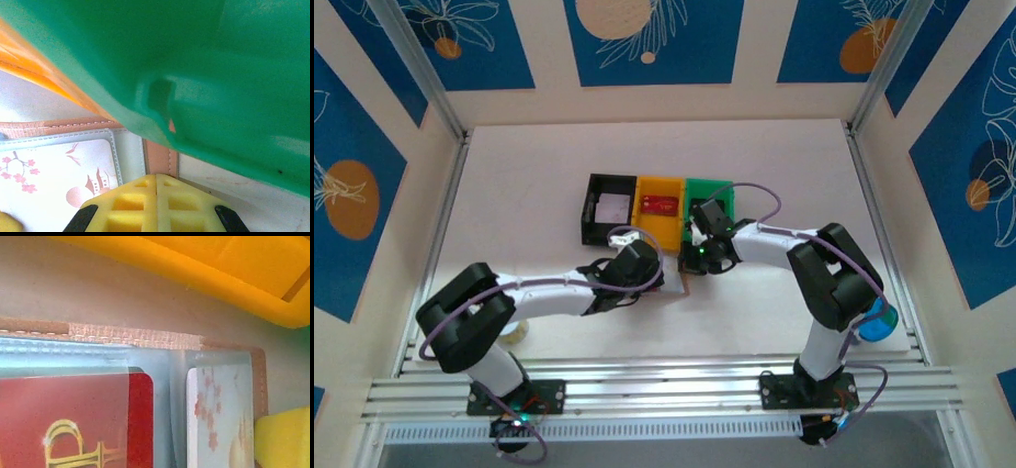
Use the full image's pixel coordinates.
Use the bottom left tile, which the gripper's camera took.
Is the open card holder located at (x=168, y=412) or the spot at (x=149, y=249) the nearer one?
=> The spot at (x=149, y=249)
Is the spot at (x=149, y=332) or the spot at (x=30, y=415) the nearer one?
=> The spot at (x=30, y=415)
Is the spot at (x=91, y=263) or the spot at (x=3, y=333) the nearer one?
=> The spot at (x=3, y=333)
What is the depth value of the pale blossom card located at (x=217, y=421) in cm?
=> 13.4 centimetres
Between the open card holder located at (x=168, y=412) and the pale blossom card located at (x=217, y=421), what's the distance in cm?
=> 1.8 centimetres
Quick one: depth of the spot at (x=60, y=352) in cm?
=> 11.5 centimetres
